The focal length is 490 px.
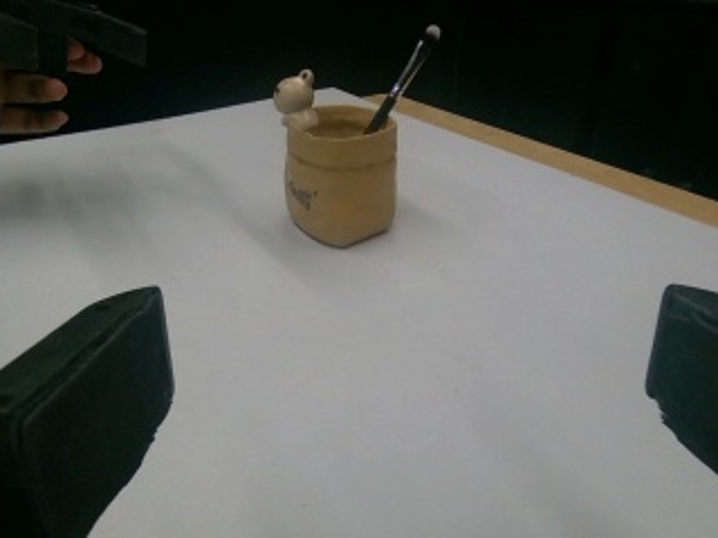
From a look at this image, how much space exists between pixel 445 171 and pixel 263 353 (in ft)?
0.88

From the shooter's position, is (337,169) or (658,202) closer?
(337,169)

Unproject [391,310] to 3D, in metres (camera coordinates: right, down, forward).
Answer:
(0.019, 0.024, 0.283)

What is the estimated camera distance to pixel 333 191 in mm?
315

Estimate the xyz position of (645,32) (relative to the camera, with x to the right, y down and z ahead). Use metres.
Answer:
(0.794, -0.657, 1.336)

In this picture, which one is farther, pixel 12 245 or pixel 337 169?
pixel 12 245

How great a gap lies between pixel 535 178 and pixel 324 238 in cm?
21.8

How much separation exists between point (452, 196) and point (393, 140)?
0.11m

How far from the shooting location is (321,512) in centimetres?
18.3

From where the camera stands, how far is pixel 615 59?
137.9 centimetres

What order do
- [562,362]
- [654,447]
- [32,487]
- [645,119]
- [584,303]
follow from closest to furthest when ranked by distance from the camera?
[32,487] → [654,447] → [562,362] → [584,303] → [645,119]

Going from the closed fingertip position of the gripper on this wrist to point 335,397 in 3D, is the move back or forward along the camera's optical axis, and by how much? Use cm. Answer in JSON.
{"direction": "forward", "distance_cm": 11.7}

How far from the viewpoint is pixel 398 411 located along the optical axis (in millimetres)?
222

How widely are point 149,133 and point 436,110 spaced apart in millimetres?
366

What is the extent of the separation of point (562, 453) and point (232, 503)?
13.5cm

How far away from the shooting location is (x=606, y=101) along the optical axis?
1433 mm

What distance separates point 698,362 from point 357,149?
0.25 meters

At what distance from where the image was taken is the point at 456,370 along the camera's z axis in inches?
9.58

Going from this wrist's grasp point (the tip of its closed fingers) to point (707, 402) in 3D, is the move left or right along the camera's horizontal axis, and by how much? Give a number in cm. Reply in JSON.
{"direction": "right", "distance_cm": 4.4}

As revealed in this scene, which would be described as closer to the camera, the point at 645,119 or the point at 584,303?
the point at 584,303

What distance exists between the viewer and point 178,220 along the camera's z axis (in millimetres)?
372

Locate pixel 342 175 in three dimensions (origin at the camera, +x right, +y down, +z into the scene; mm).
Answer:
(-10, -59, 309)

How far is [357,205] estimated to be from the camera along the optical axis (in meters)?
0.32

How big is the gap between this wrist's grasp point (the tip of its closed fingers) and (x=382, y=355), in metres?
0.14

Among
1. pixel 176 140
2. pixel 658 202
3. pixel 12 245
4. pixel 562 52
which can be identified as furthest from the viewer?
pixel 562 52

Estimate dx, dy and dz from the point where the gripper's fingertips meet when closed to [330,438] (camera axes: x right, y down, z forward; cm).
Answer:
(-2.2, 6.7, 9.8)

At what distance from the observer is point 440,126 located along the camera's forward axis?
0.61 metres
